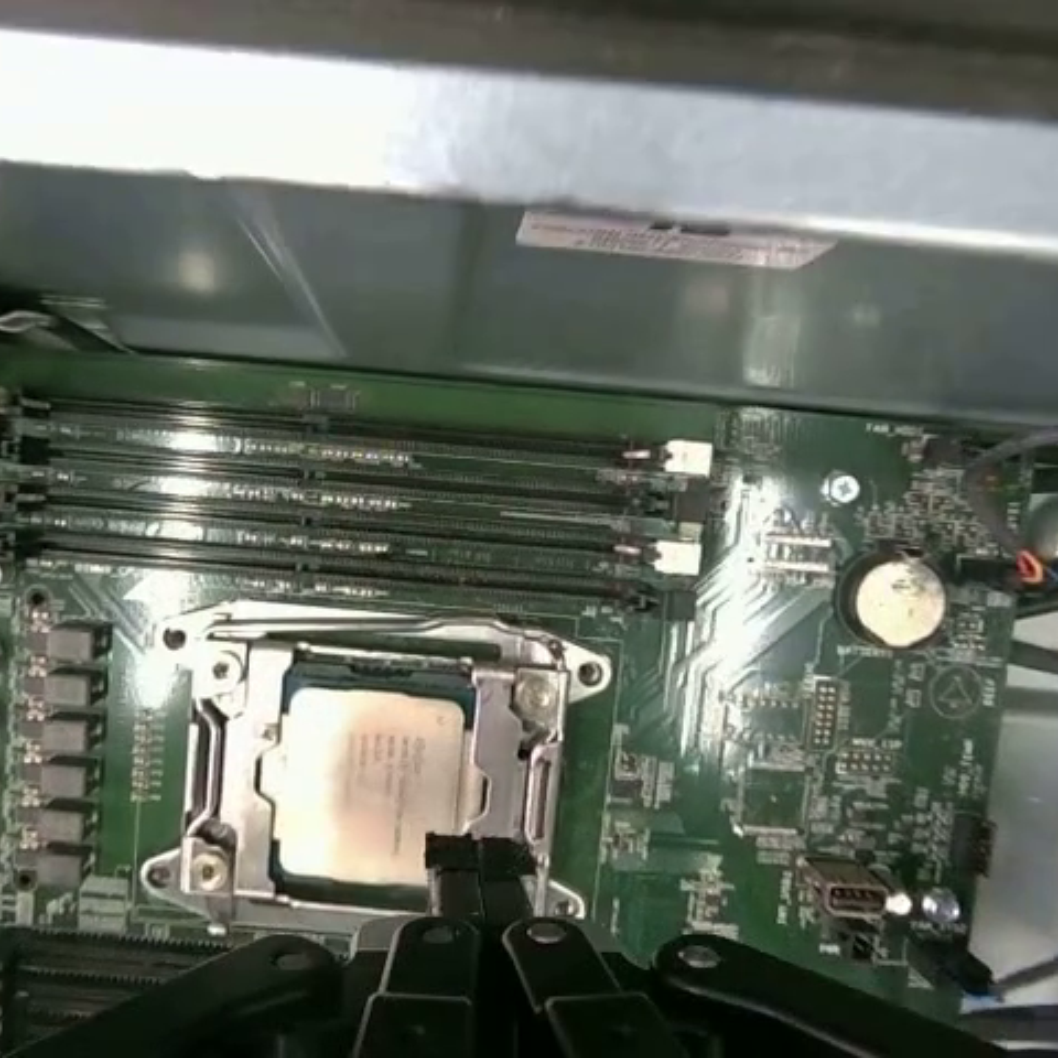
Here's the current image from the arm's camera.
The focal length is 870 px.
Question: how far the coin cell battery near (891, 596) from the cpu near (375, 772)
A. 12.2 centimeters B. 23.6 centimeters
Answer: A

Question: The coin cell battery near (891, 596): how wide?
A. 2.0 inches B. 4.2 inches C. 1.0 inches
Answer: C

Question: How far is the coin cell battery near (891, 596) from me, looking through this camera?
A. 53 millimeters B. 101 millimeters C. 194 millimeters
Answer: C

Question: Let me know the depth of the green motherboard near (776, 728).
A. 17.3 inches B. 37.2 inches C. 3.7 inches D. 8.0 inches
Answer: D

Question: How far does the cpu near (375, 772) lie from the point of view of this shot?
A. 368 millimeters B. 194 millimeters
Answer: B

